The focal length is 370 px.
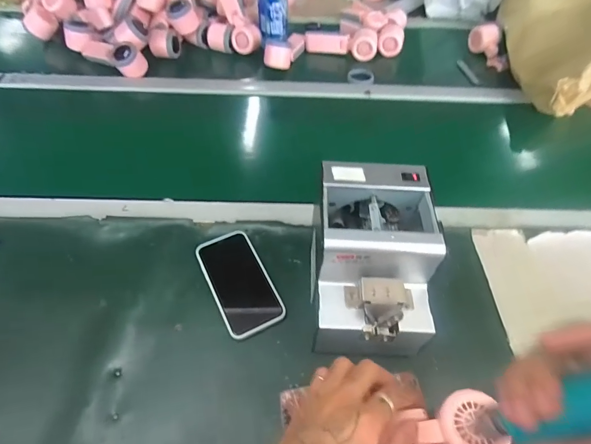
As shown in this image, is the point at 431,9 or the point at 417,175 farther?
the point at 431,9

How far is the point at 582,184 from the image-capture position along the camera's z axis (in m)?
1.032

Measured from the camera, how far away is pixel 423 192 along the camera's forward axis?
41.4 cm

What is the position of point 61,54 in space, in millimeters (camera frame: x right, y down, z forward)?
(-559, -399, 877)

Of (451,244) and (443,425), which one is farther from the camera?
(451,244)

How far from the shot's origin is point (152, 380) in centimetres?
41.5

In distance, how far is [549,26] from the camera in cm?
79.7

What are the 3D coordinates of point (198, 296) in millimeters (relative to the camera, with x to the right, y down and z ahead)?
(-126, 97, 476)

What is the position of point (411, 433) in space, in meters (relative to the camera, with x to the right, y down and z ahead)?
(0.103, 0.188, 0.327)

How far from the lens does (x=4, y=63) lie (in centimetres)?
112.3

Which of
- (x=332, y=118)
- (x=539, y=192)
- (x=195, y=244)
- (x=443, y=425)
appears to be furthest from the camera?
(x=539, y=192)

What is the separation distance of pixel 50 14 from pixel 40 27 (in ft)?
0.119

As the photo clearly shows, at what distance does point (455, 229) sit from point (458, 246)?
0.032 m

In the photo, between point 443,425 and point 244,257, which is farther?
point 244,257

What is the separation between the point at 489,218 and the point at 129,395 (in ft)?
1.854

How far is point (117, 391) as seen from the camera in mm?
407

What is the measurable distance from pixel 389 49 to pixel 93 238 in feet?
2.470

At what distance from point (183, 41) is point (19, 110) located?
0.625 meters

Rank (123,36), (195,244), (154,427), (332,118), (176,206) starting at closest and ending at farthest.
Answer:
1. (154,427)
2. (195,244)
3. (176,206)
4. (123,36)
5. (332,118)

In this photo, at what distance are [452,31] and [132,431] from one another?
117.6 cm

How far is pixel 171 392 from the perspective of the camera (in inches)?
16.08

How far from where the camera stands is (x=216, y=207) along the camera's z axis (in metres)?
0.599

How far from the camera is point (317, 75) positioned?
92.2 cm
